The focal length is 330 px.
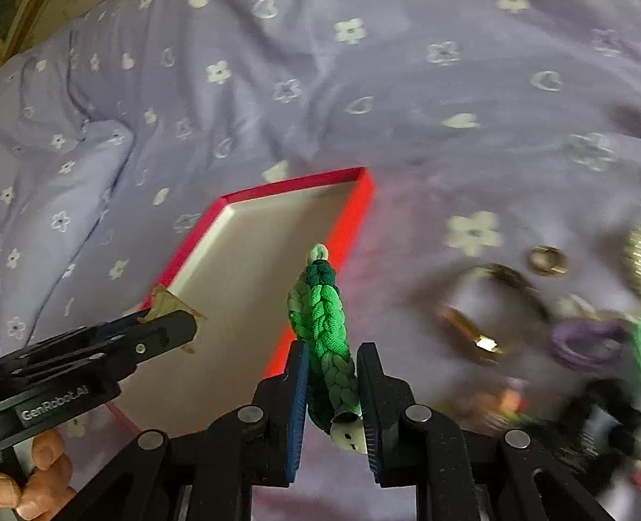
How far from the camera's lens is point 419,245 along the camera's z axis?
9.44 inches

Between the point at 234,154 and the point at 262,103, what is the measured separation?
9.6 cm

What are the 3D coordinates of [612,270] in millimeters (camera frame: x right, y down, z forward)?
(187, 6, 150)

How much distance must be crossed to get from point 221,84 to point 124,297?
14.99 inches

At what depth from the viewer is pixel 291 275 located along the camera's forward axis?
0.28 metres

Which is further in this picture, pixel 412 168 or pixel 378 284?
pixel 412 168

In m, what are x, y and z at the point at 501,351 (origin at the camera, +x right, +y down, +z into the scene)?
(0.101, 0.051, 0.161)

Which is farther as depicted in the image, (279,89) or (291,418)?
(279,89)

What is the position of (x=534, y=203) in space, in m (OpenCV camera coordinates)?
(0.160, -0.044, 0.208)

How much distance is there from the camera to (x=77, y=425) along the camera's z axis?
255 millimetres

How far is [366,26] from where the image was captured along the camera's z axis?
38.9cm

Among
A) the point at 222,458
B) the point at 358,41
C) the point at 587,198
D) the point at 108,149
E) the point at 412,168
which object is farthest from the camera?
the point at 108,149

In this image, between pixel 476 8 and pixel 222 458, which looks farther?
pixel 476 8

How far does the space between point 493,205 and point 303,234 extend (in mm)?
171

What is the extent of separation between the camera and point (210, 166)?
505 millimetres

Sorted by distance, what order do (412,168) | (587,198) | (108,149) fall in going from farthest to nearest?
(108,149), (412,168), (587,198)

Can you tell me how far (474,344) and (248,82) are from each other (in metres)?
0.51

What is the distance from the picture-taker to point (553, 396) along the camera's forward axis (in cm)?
13.0

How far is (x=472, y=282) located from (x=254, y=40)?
48.6 centimetres

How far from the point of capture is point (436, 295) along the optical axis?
20.5cm

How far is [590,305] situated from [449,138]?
21.0 centimetres

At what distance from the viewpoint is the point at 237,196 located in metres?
0.40

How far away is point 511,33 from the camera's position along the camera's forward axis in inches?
12.11
